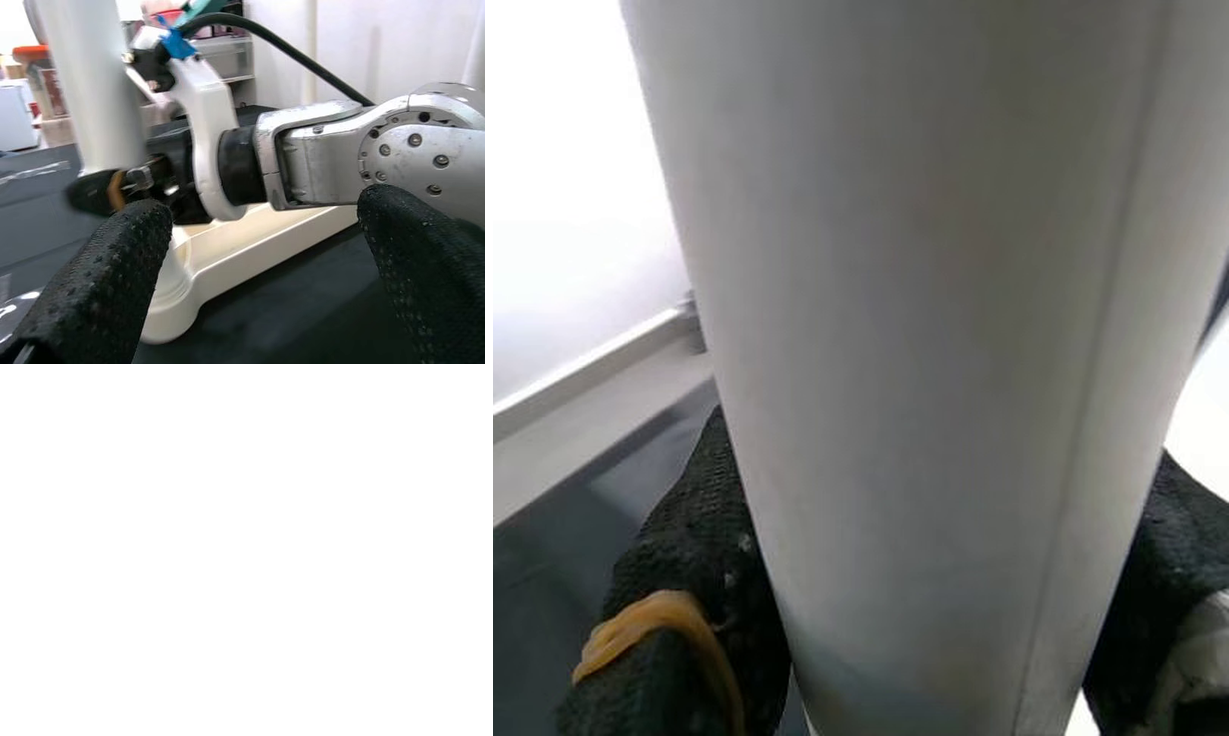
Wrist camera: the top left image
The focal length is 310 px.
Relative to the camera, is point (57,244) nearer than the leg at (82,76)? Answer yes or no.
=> No.
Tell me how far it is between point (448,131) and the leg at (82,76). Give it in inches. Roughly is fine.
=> 8 in.
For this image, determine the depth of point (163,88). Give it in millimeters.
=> 186 mm.
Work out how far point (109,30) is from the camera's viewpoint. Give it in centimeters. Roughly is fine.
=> 18 cm.
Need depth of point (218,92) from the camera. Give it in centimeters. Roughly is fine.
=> 18 cm.
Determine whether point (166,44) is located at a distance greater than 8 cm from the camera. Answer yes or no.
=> Yes.
